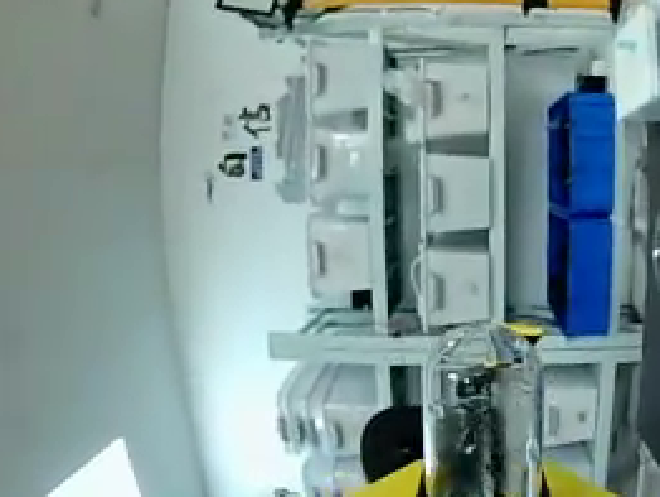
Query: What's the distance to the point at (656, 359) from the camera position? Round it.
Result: 0.6 m.
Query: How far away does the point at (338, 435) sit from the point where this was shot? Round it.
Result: 2.0 m.
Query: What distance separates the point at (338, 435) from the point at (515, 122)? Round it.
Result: 1.5 m.
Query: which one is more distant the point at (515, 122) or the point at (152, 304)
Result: The point at (152, 304).
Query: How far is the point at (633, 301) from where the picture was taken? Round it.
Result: 1.9 m.
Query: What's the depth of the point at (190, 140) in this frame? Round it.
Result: 2.7 m.
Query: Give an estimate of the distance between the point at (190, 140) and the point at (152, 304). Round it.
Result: 0.8 m.
